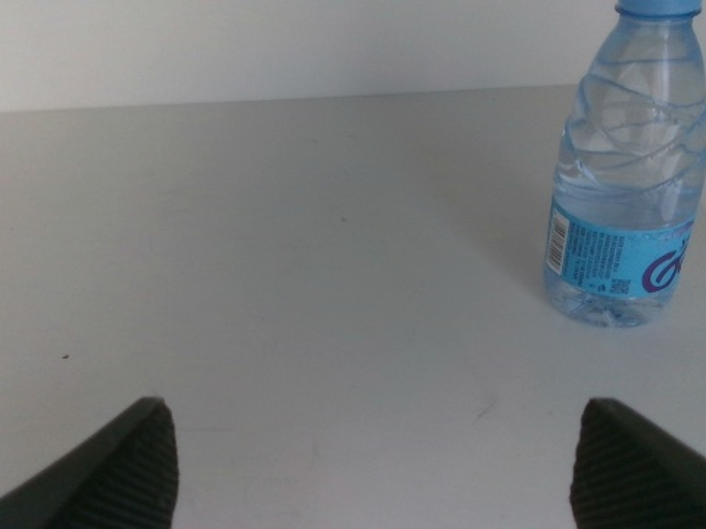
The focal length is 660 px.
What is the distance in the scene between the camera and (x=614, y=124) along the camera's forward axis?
0.936 ft

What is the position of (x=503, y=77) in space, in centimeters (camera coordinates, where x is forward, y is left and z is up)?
(61.1, -13.7, 17.1)

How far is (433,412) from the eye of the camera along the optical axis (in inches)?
12.01

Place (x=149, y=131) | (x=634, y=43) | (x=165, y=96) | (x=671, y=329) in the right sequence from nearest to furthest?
(x=634, y=43) < (x=671, y=329) < (x=149, y=131) < (x=165, y=96)

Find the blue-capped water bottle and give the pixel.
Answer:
(622, 168)

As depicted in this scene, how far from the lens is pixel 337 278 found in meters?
0.39

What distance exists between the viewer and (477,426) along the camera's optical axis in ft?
0.97

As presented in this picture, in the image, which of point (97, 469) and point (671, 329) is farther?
point (671, 329)

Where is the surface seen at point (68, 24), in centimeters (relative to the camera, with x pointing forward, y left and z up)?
(58.1, 24.9, 21.0)

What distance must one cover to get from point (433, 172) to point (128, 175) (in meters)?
0.23

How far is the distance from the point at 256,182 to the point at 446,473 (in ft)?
0.92

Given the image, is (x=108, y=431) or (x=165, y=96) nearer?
(x=108, y=431)

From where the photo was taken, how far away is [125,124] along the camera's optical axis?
23.26 inches

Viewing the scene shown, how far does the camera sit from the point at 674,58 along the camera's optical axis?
0.27m

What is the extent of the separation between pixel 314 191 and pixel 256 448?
227mm

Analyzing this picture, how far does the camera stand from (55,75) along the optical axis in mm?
611

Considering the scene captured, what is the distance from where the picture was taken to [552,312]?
35.8 centimetres

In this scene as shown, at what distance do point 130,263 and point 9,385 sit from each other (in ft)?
0.35
